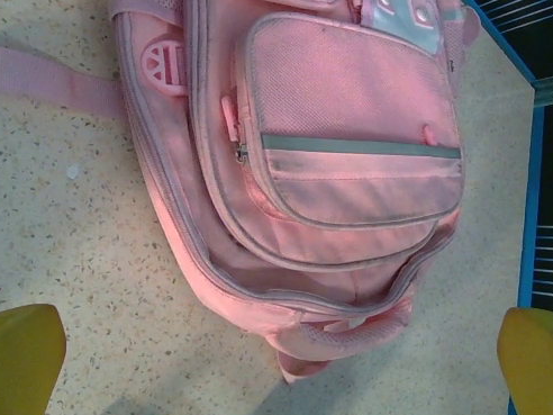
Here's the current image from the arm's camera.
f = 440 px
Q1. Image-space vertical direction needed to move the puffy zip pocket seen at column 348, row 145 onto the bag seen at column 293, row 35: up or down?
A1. up

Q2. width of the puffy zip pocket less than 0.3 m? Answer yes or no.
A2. yes

